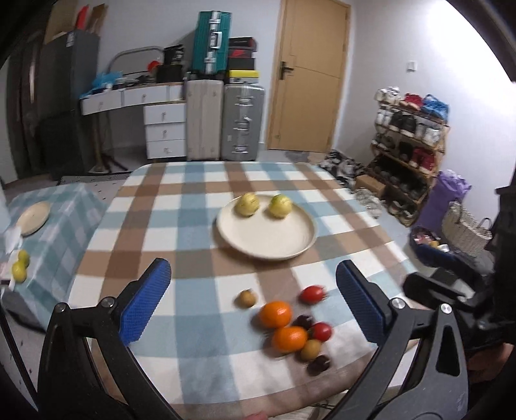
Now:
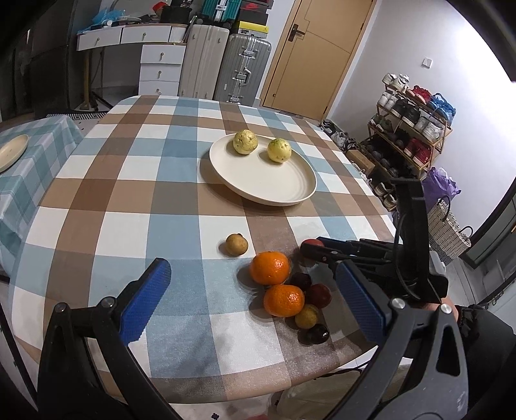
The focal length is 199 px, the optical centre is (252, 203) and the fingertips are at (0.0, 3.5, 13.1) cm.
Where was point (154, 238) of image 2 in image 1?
[180, 299]
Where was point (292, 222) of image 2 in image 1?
[297, 271]
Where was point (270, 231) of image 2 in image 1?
[277, 283]
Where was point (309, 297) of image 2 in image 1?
[312, 333]
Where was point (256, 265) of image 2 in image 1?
[264, 312]
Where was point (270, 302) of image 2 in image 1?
[278, 341]
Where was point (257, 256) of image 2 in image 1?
[265, 305]
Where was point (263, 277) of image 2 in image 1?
[269, 321]
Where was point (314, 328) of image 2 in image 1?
[318, 359]
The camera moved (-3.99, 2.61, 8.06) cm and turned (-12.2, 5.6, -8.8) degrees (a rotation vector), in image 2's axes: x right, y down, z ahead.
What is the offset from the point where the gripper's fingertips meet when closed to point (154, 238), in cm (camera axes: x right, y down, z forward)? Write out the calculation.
Match in image 1: (180, 299)
Lens distortion: too large to triangulate
Estimated depth ~ 20.3 cm
Right of the camera ~ -11.1 cm
Down from the camera ~ 4.0 cm
Offset = (right, down, depth) - fingertips = (-11.1, 4.0, 20.3) - (0.0, 3.5, 13.1) = (-11.1, 0.5, 7.2) cm
Would closing now pinch that exact spot? no
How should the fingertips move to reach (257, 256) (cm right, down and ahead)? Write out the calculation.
Match in image 1: (265, 305)
Lens distortion: too large to triangulate
Estimated depth ~ 19.8 cm
Right of the camera = (x - centre x) * depth / focal length = (257 - 252) * 19.8 / 199 = 0.5 cm
Down from the camera = (y - centre y) * depth / focal length = (256 - 203) * 19.8 / 199 = 5.3 cm
Offset = (right, down, depth) - fingertips = (0.5, 5.3, 19.8) - (0.0, 3.5, 13.1) = (0.5, 1.8, 6.7) cm
Would closing now pinch that exact spot? no
